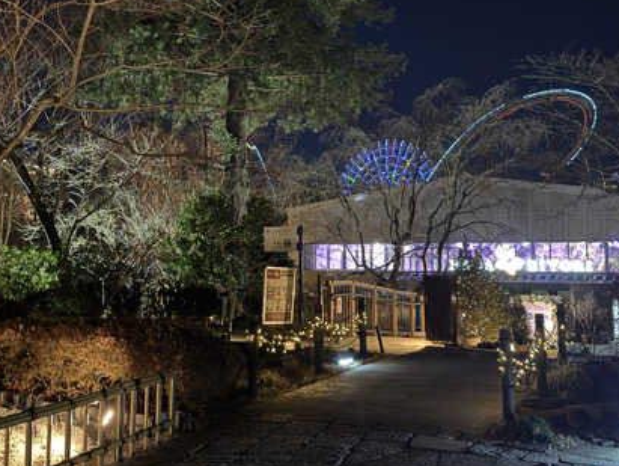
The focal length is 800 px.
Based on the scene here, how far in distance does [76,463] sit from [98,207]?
1443 cm

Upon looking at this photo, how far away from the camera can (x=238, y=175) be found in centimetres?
1898

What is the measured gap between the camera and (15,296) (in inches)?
562

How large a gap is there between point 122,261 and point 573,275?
862 inches

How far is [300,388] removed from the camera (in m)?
12.3

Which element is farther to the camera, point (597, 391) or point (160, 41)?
point (160, 41)

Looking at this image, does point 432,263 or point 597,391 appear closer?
point 597,391

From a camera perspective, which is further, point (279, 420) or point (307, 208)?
point (307, 208)

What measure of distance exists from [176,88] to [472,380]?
33.0 ft

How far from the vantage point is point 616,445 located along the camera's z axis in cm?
948

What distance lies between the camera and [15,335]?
10136 millimetres

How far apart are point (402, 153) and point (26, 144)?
17.5 meters

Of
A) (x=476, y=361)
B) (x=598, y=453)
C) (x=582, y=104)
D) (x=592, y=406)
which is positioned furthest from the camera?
(x=582, y=104)

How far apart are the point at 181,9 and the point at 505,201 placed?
21712 mm

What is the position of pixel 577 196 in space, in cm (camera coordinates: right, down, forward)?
(1137, -158, 3415)

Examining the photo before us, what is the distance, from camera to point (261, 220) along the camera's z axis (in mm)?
15745

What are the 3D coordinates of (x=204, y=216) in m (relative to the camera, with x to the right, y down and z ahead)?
(-2.01, -0.33, 15.21)

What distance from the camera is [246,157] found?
19.4 meters

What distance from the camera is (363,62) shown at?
65.3 ft

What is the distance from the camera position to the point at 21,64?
17.6 meters

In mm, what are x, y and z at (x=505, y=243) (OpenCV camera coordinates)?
(8417, 408, 34727)

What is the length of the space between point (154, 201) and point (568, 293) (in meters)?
12.8

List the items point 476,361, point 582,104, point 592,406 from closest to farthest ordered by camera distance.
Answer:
point 592,406 → point 476,361 → point 582,104
